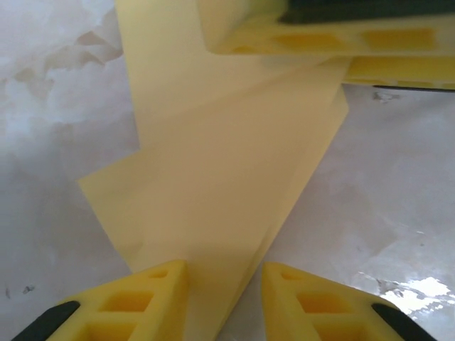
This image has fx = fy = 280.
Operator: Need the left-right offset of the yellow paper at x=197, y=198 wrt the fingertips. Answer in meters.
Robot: Left by 0.012 meters
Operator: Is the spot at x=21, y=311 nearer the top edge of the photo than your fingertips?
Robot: No
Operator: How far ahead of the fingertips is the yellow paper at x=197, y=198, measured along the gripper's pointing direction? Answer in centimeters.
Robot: 3.5 centimeters
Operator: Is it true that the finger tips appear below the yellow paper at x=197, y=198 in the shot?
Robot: Yes
